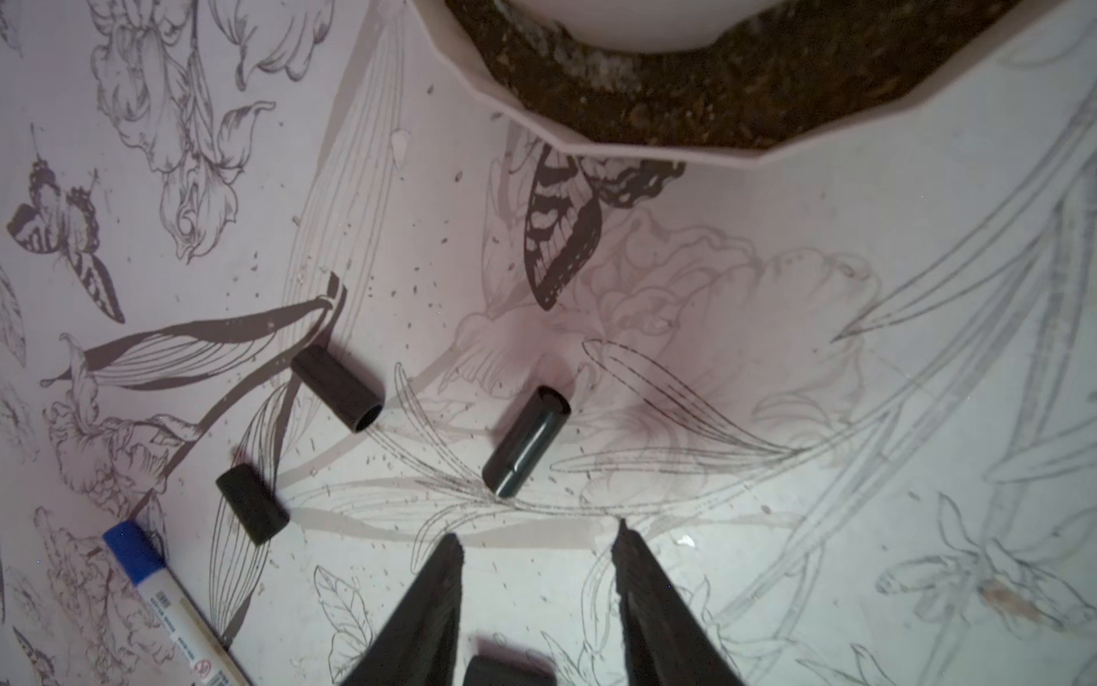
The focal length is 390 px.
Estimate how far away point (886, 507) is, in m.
0.10
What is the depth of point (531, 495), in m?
0.13
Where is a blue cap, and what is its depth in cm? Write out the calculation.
Location: (139, 558)
Opposite edges: (116, 525), (150, 575)
Apparent span = sqrt((150 - 116)**2 + (575 - 525)**2) = 60 px
Actual span ~ 3.3 cm
Distance from the camera = focal length * actual span / apparent span = 390 * 3.3 / 60 = 21.4 cm
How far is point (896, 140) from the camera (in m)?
0.08
